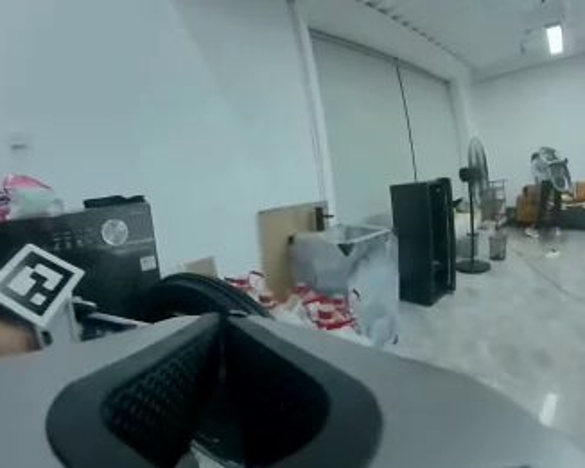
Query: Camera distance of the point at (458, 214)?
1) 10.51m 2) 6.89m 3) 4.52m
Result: 3) 4.52m
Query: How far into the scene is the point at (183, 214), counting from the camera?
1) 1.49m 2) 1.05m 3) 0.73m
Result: 1) 1.49m
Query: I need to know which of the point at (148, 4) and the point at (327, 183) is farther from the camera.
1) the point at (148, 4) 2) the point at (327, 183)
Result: 2) the point at (327, 183)
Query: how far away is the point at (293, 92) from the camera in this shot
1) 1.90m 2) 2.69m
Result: 1) 1.90m
